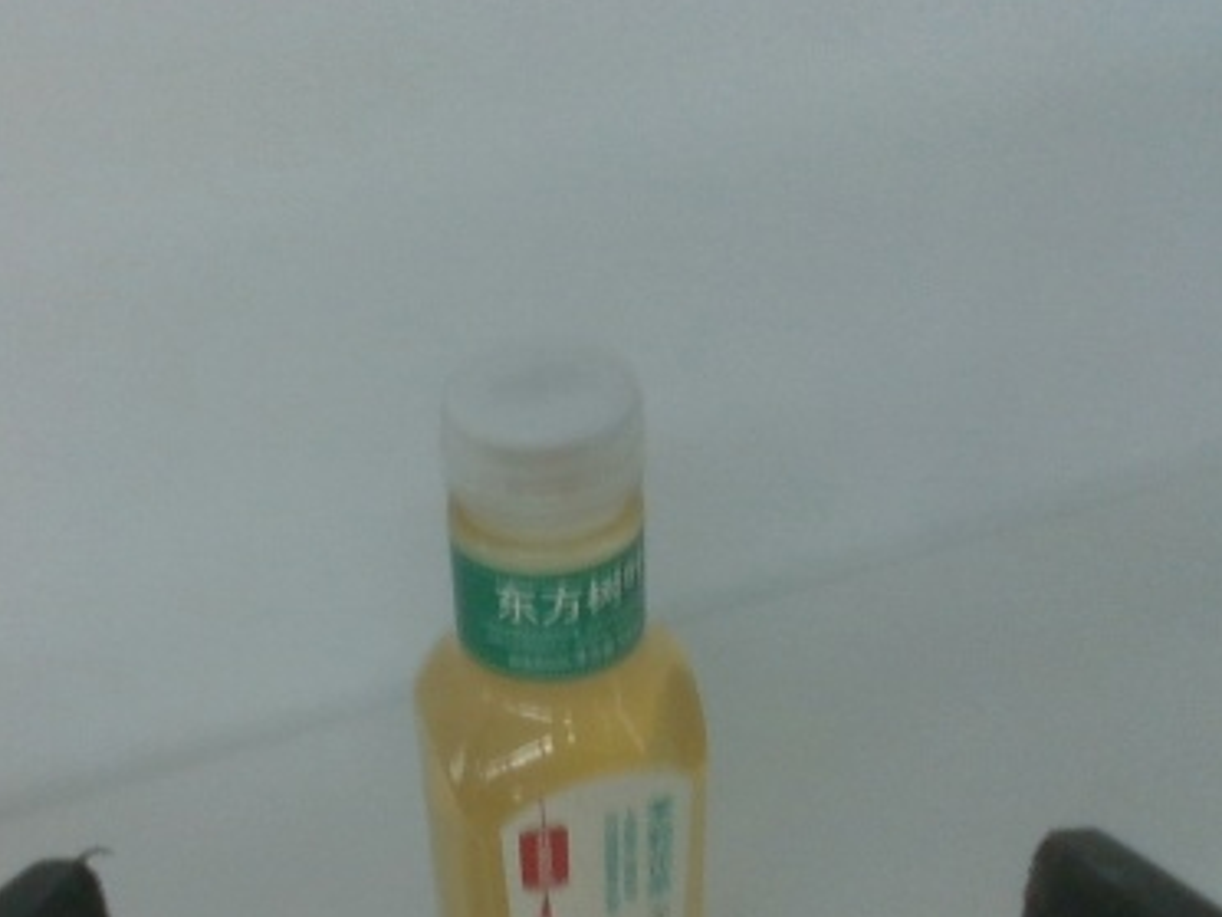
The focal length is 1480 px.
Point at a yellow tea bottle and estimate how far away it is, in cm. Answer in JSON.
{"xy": [560, 705], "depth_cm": 30.6}
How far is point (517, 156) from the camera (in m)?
0.425
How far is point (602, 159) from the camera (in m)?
0.435
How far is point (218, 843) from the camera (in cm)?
47.4
